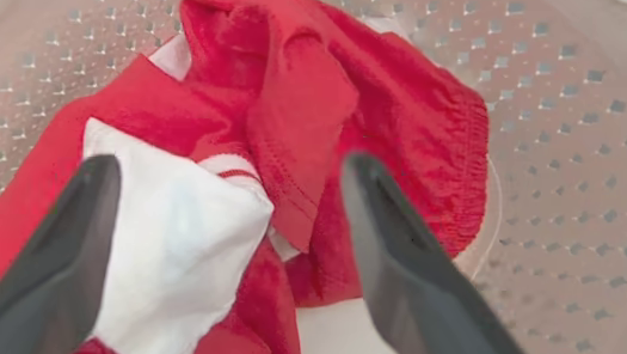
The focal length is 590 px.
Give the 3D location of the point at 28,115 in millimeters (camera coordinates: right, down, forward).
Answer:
(-115, -24, 223)

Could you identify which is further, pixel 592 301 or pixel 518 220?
pixel 518 220

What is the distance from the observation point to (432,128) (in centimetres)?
24.3

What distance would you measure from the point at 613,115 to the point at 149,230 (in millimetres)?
166

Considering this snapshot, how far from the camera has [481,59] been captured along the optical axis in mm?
254

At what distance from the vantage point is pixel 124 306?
0.173 metres

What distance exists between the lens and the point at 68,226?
3.36 inches

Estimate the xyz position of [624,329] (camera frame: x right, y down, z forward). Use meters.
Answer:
(0.095, 0.047, 0.193)

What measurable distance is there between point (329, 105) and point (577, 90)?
9.7 cm

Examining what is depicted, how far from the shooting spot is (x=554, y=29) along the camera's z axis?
21.6cm

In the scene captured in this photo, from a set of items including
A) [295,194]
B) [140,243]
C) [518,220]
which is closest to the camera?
[140,243]

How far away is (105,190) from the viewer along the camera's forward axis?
95 mm

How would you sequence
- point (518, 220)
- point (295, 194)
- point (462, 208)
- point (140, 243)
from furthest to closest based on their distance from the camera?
point (518, 220) > point (462, 208) > point (295, 194) > point (140, 243)

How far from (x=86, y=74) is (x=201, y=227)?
0.109m

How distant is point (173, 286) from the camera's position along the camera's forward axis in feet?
0.577

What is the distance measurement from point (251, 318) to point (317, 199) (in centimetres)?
5.6

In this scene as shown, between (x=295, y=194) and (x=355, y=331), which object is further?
(x=355, y=331)

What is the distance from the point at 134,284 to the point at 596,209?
16.9cm

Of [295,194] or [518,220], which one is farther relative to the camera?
[518,220]

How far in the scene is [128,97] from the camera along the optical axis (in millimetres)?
217

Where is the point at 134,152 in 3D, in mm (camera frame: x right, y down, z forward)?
(-53, -7, 170)

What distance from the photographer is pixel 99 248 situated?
91 millimetres

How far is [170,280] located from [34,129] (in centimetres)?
10.7
